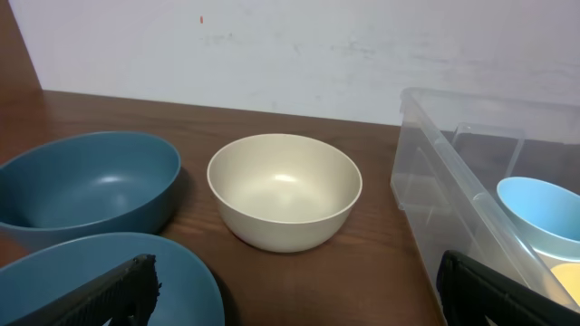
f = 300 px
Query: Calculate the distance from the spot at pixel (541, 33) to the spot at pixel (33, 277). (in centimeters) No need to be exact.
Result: 75 cm
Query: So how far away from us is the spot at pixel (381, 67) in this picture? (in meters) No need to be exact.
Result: 0.55 m
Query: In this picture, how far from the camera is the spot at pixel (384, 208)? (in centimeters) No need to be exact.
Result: 38 cm
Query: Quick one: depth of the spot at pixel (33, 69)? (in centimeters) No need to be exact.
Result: 59 cm
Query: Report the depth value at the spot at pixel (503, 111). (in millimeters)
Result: 387 mm
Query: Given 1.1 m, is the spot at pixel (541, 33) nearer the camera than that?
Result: yes
